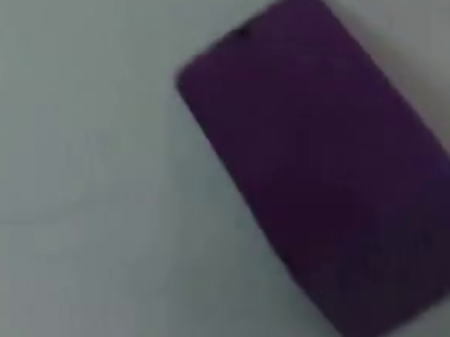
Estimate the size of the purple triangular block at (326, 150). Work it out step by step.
True size ≈ 6.0 cm
Edges: (242, 24), (430, 306)
Size in pixels = sqrt((430 - 242)^2 + (306 - 24)^2) = 339 px
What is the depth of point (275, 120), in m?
0.153
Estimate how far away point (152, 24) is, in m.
0.162
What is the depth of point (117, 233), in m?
0.169
